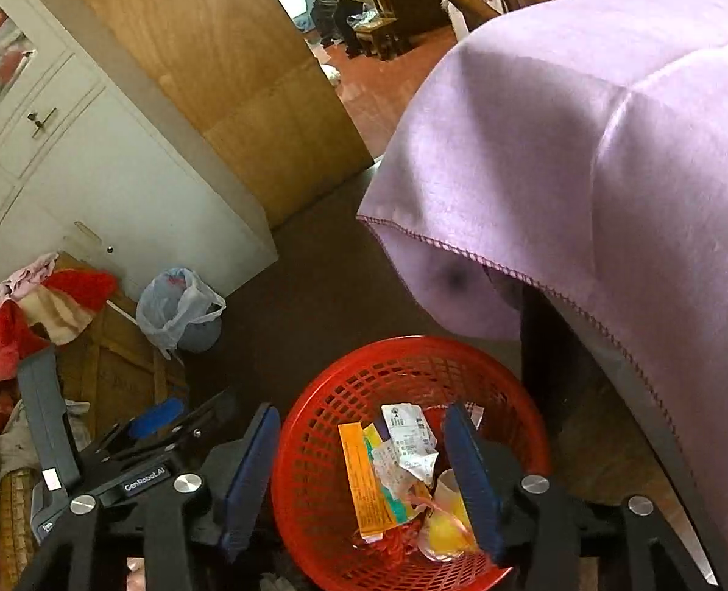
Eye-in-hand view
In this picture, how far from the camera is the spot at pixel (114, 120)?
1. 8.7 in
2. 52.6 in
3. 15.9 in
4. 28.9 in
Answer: 4. 28.9 in
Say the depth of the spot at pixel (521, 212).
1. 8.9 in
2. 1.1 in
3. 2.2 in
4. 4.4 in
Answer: 4. 4.4 in
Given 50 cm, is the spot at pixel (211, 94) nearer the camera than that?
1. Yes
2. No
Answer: 2. No
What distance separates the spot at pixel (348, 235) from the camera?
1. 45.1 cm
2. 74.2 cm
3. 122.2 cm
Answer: 3. 122.2 cm
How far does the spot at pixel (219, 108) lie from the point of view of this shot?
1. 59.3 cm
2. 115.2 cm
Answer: 2. 115.2 cm
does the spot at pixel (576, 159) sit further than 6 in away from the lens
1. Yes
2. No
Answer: 2. No
